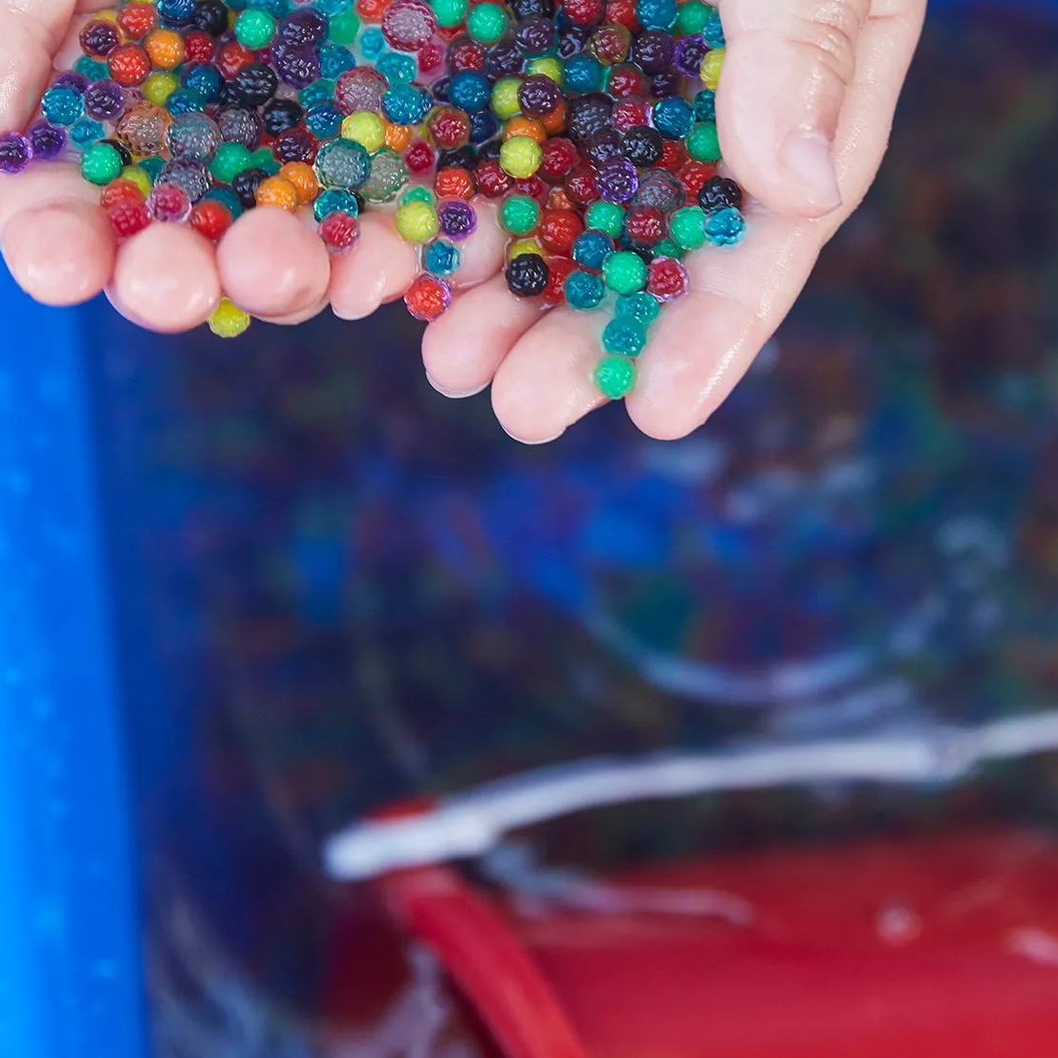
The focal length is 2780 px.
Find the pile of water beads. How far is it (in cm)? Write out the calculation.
Position in the image: (421, 85)
Endpoints: (59, 74), (713, 108)
Apparent size = √((713 - 59)² + (108 - 74)²) = 655 px
Real size ≈ 9.3 cm
Depth = focal length × real size / apparent size = 2780 × 9.3 / 655 = 39.5 cm
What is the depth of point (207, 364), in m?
0.500
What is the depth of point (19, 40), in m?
0.369
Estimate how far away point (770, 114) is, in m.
0.344
